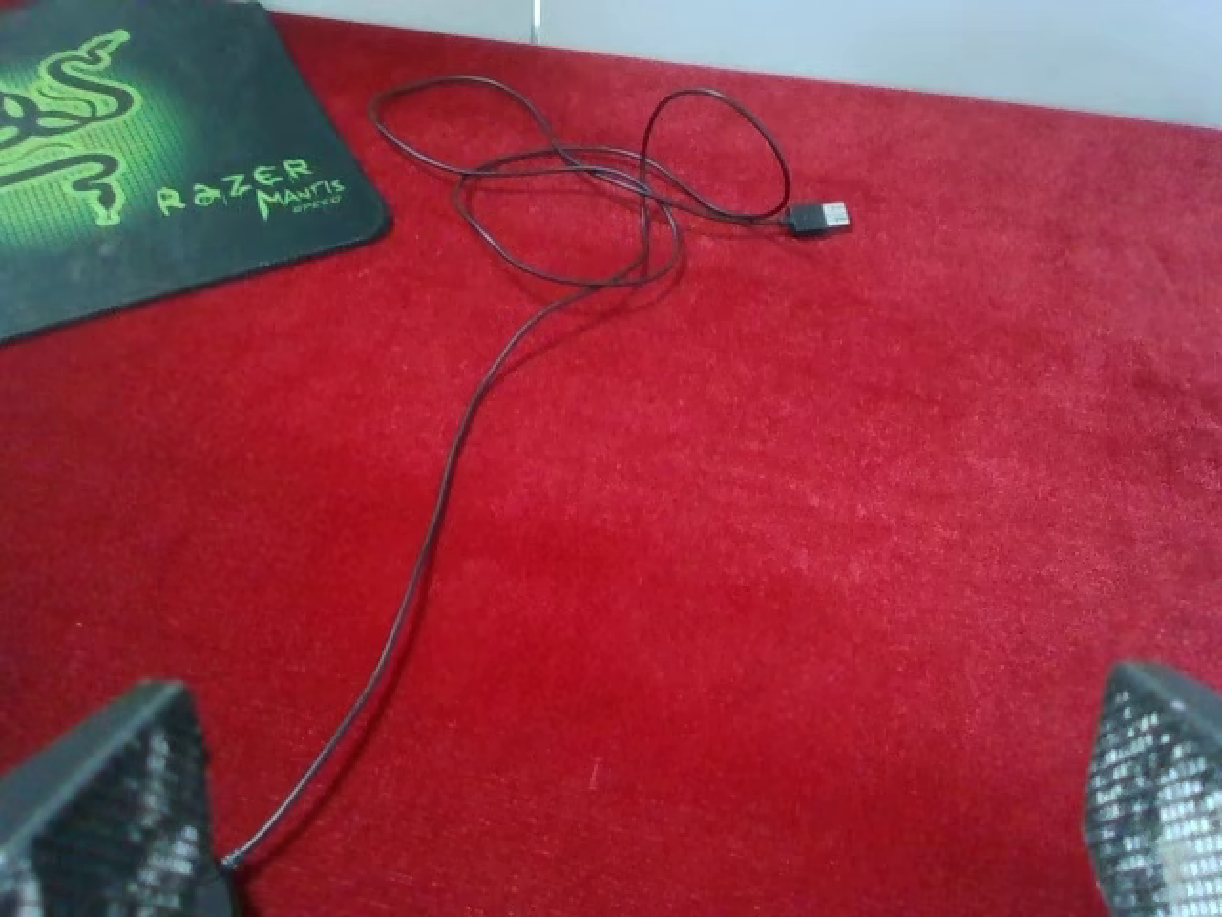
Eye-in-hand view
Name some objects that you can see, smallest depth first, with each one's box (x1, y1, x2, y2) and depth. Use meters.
black green mouse pad: [0, 0, 388, 340]; 0.562 m
black usb cable: [221, 76, 850, 871]; 0.576 m

